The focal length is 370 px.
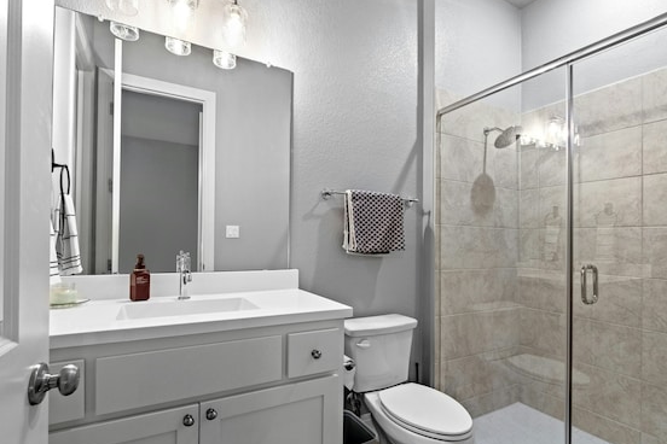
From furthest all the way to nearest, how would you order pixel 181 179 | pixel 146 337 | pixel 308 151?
pixel 308 151, pixel 181 179, pixel 146 337

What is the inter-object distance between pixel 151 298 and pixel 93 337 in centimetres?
50

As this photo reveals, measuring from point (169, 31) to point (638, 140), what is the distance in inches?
83.1

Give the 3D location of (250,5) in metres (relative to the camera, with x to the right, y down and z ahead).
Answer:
(-0.36, -0.95, 1.66)

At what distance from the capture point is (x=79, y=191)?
1.32 metres

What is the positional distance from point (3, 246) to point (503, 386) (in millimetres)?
2243

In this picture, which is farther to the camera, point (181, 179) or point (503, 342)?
point (503, 342)

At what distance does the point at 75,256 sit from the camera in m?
1.27

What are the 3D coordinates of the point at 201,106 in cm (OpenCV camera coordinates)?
(-55, -47, 154)

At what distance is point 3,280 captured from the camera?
46cm

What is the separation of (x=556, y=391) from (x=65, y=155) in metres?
2.36

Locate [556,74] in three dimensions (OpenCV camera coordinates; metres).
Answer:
(1.12, -0.74, 1.86)

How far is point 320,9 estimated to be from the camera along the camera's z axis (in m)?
1.84

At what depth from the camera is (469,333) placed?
6.90 ft

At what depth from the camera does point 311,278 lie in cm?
176

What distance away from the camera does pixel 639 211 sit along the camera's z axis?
1.68 m

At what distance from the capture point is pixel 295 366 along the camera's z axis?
1145 mm

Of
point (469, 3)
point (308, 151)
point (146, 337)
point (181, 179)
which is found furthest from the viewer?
point (469, 3)

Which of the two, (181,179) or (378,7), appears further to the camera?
(378,7)

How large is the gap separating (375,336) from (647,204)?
4.53ft

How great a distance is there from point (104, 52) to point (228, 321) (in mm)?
1116

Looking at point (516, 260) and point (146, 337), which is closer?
point (146, 337)

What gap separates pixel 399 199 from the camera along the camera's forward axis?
1.91 meters
